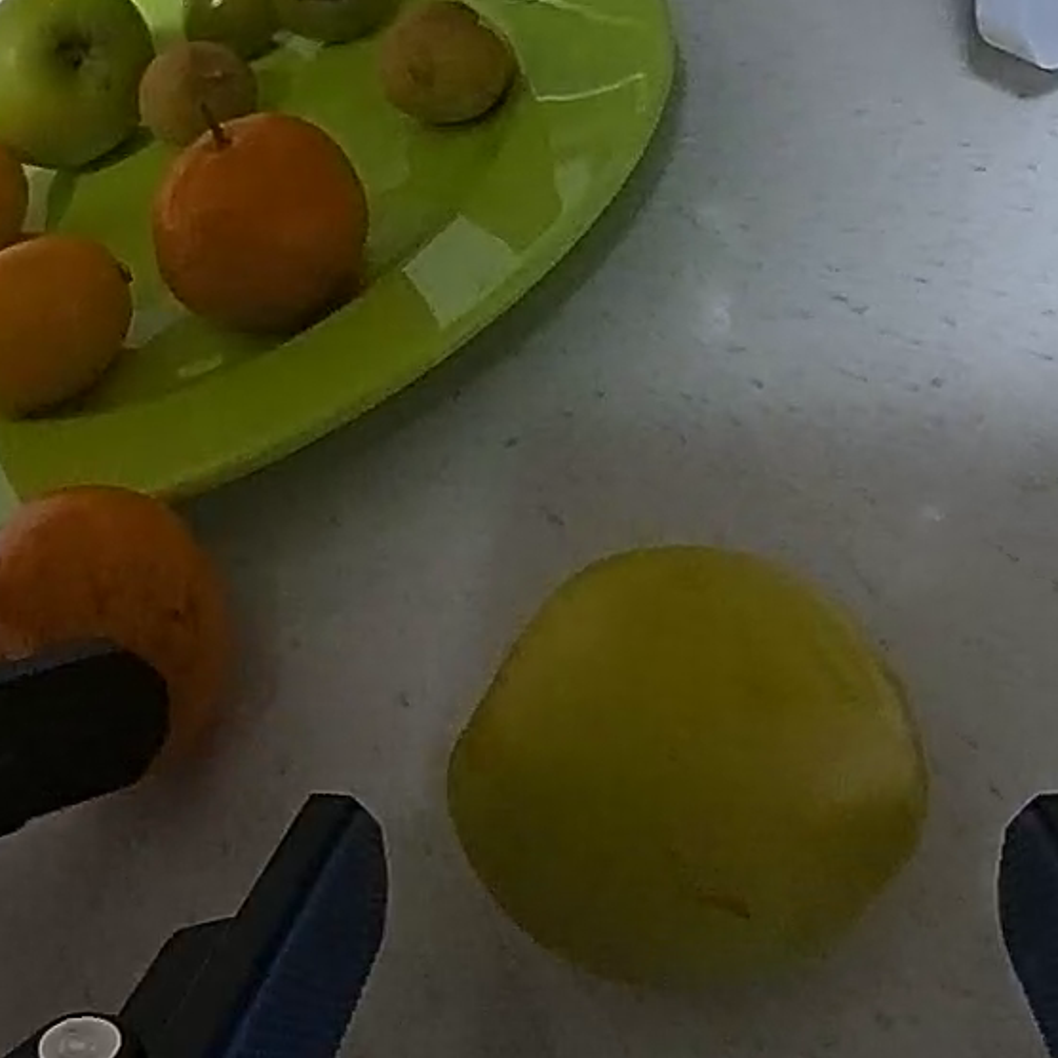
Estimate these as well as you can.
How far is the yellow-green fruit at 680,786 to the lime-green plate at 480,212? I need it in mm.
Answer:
I get 137 mm.
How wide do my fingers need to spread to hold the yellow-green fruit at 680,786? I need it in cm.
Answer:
The yellow-green fruit at 680,786: about 4.5 cm.
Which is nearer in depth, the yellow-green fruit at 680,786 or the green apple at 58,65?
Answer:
The yellow-green fruit is nearer.
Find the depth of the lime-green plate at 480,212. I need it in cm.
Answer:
I'd say 21.3 cm.
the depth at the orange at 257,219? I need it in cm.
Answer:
Around 19.0 cm.
